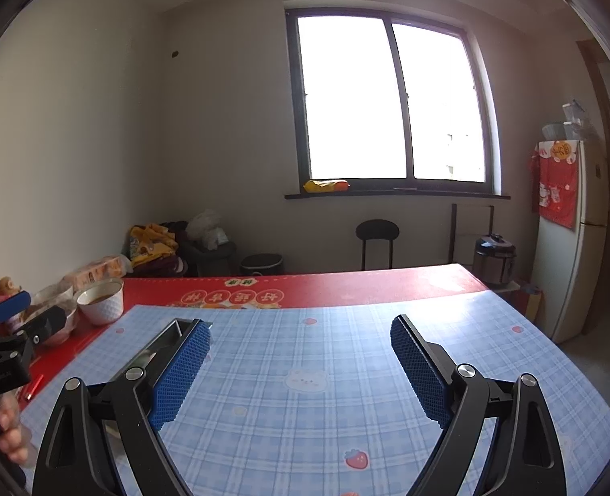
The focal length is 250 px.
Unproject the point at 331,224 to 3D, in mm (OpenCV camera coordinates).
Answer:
(154, -137, 1413)

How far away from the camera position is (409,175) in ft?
4.760

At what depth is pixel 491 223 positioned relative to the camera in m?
1.353

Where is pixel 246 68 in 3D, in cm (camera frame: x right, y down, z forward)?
(-34.9, -111.5, 120.5)

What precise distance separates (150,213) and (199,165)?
41.6 centimetres

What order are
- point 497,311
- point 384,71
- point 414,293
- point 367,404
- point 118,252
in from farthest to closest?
point 384,71 → point 118,252 → point 414,293 → point 497,311 → point 367,404

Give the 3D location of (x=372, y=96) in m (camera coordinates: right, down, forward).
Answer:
(0.438, -0.972, 1.341)

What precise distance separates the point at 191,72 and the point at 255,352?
1686mm

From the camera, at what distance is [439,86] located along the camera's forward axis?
1286 millimetres

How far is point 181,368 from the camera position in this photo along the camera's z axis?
0.076 m

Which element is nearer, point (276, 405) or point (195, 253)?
point (276, 405)

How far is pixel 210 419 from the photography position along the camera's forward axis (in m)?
0.251

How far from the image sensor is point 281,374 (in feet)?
1.131

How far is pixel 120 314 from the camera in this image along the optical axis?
50.5cm

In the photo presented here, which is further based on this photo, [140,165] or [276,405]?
[140,165]

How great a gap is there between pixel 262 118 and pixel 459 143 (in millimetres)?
1330

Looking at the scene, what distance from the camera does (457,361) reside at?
31.5 centimetres

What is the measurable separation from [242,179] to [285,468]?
54.75 inches

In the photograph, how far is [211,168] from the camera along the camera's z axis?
136.2 centimetres

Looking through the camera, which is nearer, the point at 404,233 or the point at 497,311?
the point at 497,311

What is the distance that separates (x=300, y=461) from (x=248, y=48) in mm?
1818

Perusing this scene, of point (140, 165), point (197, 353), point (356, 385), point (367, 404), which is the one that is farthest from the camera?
point (140, 165)

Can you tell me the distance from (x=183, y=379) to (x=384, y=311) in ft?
1.588
